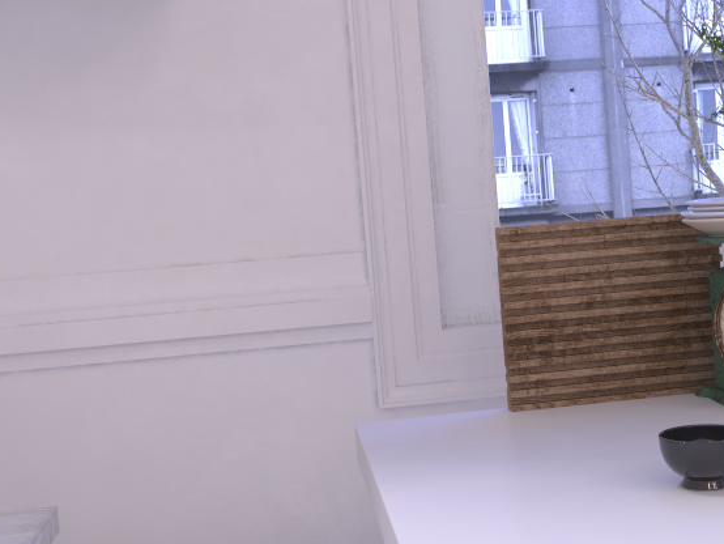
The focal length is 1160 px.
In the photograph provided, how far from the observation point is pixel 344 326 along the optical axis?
1750mm

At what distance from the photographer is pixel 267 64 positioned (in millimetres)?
1738

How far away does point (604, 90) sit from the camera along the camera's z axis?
16.9 feet

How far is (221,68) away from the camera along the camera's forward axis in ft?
5.69

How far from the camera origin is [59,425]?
174 centimetres

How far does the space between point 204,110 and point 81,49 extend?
193 mm

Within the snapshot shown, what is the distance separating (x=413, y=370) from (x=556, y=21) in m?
3.67

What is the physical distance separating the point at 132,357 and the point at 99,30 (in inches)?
18.8

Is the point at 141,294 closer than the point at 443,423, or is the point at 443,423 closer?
the point at 443,423

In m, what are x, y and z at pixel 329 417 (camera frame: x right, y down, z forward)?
(-0.05, 0.22, 1.77)

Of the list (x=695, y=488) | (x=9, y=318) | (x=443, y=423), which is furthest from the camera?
(x=9, y=318)

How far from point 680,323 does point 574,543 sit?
2.15 feet

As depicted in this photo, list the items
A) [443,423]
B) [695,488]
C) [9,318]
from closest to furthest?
[695,488], [443,423], [9,318]

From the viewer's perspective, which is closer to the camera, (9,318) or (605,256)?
(605,256)

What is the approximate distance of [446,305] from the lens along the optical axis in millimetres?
1811

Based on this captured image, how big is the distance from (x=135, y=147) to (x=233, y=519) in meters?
0.57

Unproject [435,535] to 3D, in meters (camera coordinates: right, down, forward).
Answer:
(0.06, 0.22, 0.96)

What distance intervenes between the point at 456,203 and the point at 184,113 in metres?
0.43

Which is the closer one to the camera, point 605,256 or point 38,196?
point 605,256

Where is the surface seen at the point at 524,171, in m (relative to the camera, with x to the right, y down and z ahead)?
(0.73, -0.45, 5.15)

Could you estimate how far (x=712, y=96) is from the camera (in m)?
5.19

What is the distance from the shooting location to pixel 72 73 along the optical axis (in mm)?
1719

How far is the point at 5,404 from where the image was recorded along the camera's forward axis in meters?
1.74
